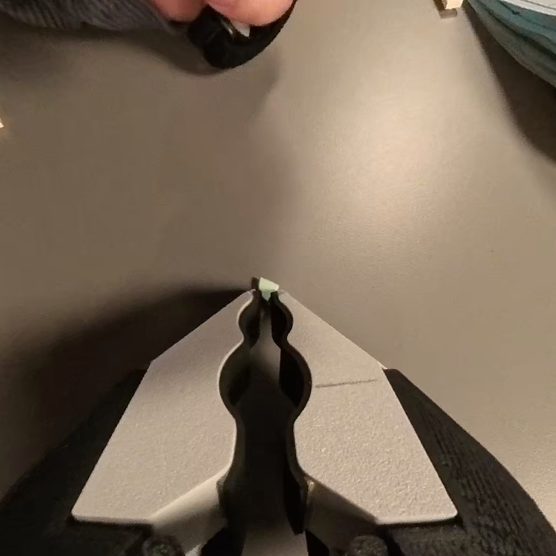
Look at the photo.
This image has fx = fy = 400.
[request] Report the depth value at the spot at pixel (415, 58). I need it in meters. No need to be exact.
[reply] 0.21
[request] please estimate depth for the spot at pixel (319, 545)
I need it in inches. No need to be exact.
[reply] 5
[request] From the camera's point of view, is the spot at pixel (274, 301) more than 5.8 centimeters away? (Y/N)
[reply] Y
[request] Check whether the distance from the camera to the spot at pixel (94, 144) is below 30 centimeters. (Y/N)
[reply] Y
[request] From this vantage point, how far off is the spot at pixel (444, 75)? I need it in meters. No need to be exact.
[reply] 0.20
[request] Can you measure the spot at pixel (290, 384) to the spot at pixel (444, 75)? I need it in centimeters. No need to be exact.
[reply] 17
